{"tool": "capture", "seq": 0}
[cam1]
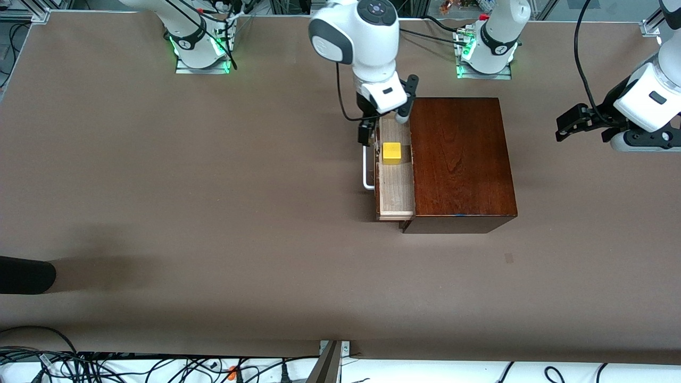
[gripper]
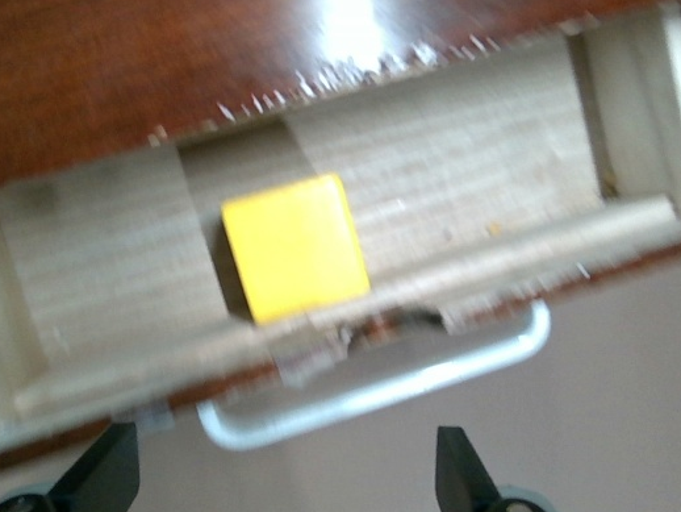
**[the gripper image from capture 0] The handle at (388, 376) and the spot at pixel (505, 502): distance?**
Around 5.2 inches

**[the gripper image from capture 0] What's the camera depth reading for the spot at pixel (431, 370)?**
Around 9.4 inches

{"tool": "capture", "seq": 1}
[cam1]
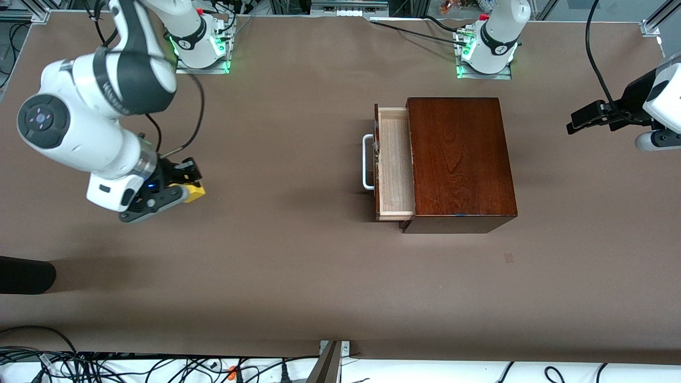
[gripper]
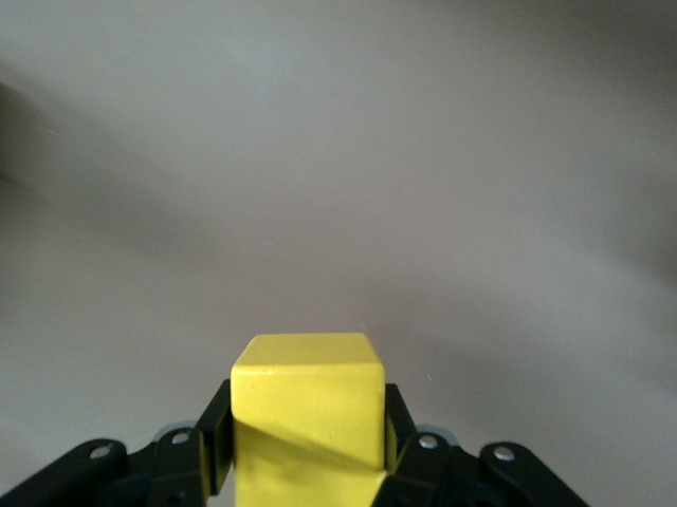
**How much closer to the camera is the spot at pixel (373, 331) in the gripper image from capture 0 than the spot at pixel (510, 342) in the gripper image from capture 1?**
8.9 inches

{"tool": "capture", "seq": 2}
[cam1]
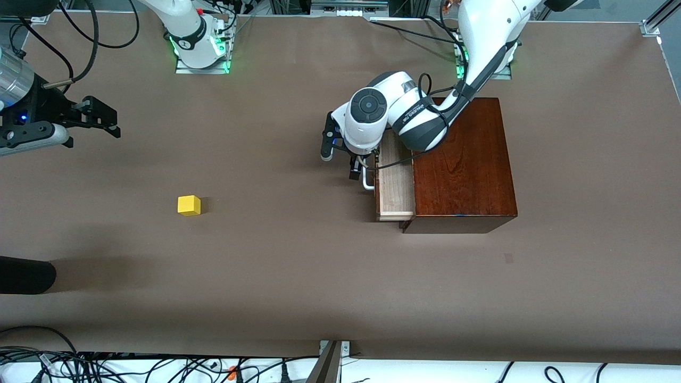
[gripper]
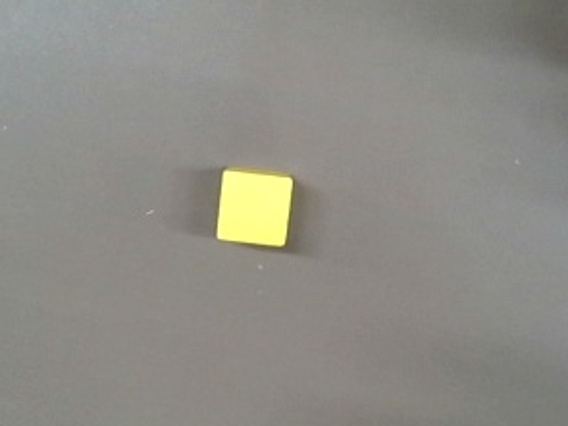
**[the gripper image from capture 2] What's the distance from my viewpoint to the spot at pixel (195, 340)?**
Around 23.2 inches

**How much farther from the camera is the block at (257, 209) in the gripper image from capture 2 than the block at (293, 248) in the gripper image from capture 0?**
13.0 inches

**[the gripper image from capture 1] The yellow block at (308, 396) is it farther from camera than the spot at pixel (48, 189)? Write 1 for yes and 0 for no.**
0

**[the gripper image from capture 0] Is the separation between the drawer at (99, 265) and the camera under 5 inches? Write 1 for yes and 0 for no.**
0

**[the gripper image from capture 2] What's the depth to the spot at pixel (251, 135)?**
Around 22.5 inches

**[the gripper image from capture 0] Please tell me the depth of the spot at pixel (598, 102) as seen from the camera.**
Around 10.5 inches

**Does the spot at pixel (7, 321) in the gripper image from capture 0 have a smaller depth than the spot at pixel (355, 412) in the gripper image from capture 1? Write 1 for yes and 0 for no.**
0

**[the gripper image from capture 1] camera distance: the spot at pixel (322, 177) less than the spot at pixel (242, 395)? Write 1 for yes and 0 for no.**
0

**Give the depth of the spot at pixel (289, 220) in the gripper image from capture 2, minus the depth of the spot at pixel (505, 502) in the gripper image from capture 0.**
18.5 inches

